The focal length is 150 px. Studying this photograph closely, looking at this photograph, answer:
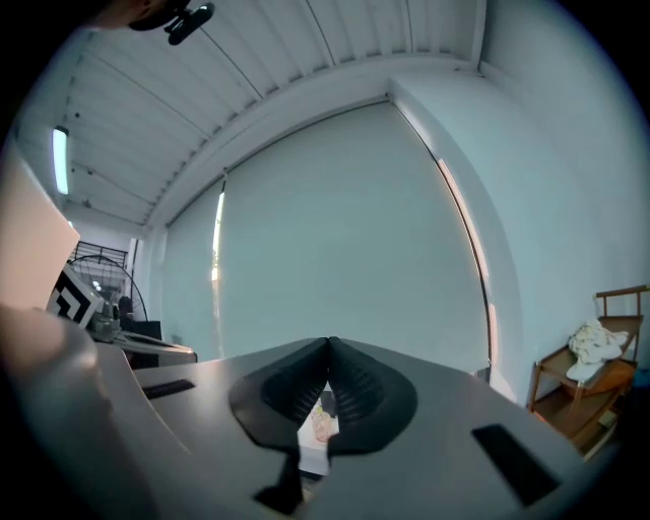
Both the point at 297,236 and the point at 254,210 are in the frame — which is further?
the point at 254,210

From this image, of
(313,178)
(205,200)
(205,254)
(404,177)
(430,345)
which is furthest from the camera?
(205,200)

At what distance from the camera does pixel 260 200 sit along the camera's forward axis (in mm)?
1241

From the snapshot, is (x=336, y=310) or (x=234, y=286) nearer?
(x=336, y=310)

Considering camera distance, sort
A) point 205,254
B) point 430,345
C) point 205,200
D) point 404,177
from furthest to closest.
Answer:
1. point 205,200
2. point 205,254
3. point 404,177
4. point 430,345

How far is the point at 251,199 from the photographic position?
1.29 metres

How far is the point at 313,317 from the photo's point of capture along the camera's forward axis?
2.959 feet

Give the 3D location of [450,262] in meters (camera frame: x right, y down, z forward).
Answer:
(0.674, 0.016, 0.704)

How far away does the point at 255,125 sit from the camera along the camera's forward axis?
122.8 cm

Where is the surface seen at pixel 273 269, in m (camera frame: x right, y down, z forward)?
(-0.371, 0.071, 1.057)

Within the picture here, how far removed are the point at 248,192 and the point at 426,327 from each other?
68.70 inches

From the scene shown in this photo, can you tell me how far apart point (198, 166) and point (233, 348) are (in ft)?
7.09

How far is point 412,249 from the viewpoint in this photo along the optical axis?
2.579ft

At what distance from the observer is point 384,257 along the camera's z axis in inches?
32.73

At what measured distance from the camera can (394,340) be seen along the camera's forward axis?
2.396ft

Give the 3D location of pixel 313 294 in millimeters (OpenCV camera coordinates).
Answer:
(-78, 211, 928)

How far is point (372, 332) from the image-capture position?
2.549 feet

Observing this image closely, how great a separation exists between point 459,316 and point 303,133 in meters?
1.90

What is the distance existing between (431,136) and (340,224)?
2.996ft

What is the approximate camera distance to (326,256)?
3.101ft

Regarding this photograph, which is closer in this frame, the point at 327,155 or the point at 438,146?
the point at 438,146

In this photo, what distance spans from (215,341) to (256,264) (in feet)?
2.86

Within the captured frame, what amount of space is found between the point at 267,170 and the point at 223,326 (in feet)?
4.87
